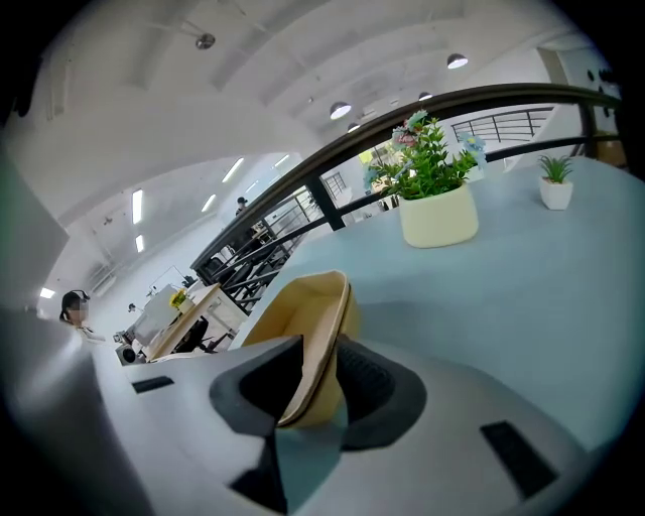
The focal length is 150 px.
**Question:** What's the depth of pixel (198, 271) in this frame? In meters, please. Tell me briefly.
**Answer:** The image puts pixel (198, 271) at a depth of 1.29 metres.

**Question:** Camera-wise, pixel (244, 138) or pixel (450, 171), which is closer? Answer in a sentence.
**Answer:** Measured from the camera, the closer of pixel (244, 138) and pixel (450, 171) is pixel (450, 171).

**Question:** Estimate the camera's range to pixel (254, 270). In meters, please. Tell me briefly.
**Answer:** The camera's distance to pixel (254, 270) comes out to 2.34 metres.

